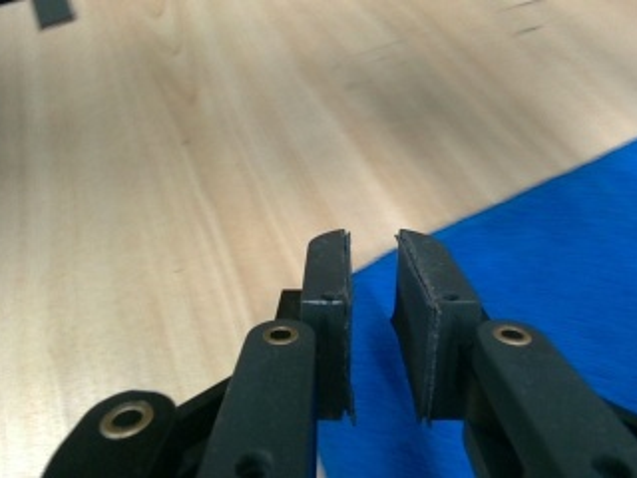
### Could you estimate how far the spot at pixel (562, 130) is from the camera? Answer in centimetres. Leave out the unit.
18.2

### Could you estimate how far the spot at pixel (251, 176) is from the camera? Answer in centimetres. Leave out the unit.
18.3

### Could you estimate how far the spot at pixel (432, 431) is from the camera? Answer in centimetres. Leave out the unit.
12.5

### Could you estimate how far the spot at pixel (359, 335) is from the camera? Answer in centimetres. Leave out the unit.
14.2

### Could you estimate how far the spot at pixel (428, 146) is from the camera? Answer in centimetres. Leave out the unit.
18.4

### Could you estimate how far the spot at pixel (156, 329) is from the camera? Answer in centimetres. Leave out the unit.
15.1

